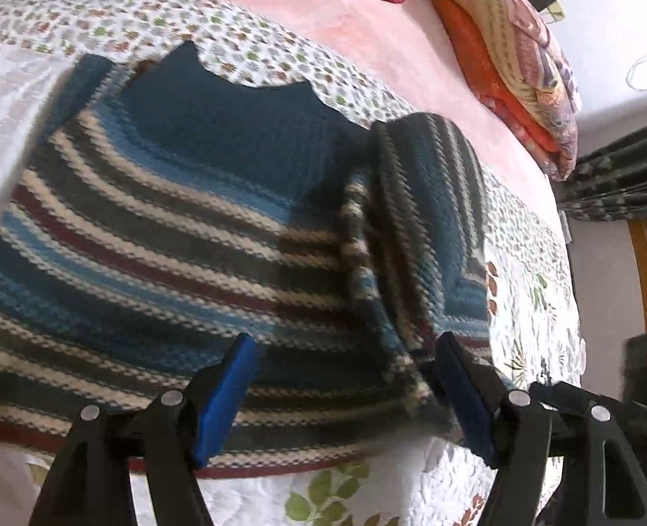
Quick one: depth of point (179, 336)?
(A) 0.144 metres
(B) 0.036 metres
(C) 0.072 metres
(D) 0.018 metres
A
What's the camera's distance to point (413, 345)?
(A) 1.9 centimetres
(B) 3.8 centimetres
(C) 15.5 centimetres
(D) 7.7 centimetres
C
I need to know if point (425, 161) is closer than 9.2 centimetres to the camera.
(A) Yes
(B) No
B
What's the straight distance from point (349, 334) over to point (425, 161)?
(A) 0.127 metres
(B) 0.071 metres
A
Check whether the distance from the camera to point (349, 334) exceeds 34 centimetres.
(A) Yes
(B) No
B
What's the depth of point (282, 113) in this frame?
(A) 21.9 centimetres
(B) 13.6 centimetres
A
